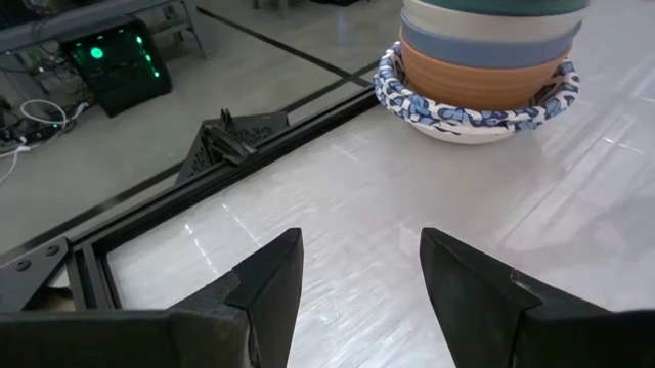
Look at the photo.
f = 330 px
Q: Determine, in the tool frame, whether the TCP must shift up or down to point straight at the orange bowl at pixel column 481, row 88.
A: Up.
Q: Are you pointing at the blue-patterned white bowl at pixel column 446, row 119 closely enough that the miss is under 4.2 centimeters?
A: No.
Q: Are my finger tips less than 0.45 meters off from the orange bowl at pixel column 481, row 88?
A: Yes.
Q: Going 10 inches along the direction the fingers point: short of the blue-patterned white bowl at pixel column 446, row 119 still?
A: No.
